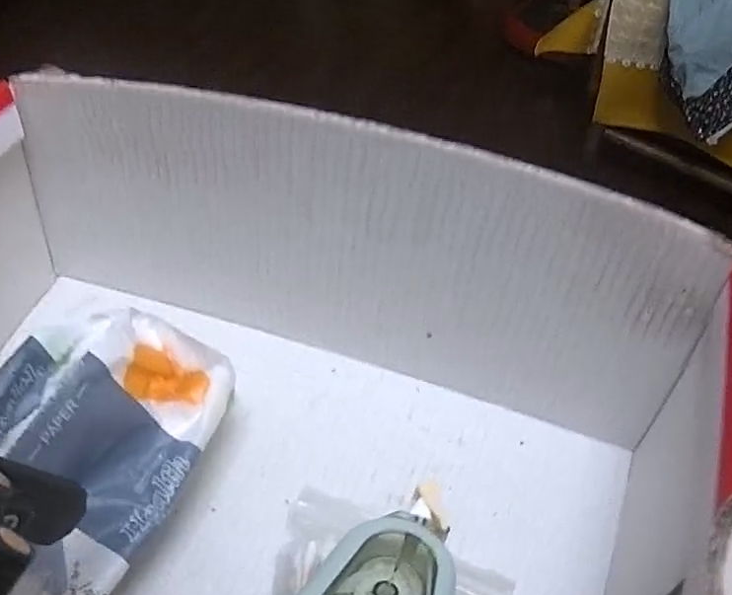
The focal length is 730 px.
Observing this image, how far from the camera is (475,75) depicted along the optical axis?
2.12 meters

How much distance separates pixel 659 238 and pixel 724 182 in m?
1.61

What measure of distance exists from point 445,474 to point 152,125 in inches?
6.77

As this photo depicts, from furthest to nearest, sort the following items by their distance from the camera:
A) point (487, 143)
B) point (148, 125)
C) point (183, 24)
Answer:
point (183, 24) → point (487, 143) → point (148, 125)

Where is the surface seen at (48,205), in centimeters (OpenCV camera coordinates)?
(-13.9, -4.6, 30.5)

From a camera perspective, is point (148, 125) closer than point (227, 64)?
Yes

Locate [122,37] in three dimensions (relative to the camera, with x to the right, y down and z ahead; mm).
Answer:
(-773, -888, 2237)

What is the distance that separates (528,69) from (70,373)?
2.20m

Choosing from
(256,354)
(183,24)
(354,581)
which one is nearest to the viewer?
(354,581)

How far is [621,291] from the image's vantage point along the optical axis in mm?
240

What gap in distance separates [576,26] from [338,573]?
1.75 m

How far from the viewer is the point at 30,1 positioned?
253.5 cm

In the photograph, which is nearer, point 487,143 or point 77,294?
point 77,294

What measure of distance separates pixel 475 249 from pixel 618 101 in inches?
60.99

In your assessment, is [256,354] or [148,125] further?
[256,354]

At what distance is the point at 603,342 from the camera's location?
0.841 ft

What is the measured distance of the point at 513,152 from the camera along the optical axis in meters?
1.81

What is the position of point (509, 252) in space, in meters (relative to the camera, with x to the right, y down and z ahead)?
(0.049, -0.016, 0.248)

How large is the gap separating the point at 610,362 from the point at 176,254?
0.18 m

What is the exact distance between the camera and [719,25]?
4.266 feet

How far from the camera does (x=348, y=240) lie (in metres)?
0.27

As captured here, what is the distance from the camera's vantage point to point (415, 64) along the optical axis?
7.022 ft

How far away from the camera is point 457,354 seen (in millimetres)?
288
